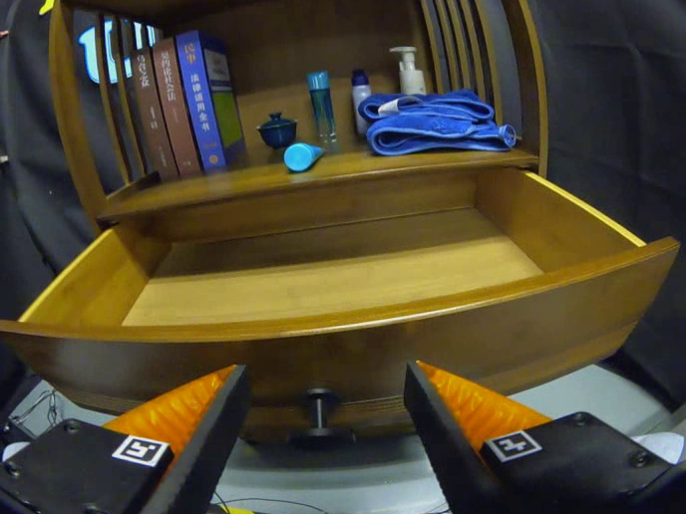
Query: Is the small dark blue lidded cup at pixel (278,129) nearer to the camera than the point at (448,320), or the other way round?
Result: The point at (448,320)
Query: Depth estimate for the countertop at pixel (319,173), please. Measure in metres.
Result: 0.322 m
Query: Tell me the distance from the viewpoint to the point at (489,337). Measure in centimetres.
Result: 15.2 cm
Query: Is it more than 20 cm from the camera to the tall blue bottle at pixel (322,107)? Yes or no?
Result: Yes
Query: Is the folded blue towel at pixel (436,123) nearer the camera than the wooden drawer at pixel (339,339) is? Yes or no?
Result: No
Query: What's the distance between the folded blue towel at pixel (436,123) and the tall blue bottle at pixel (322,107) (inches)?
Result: 9.4 in
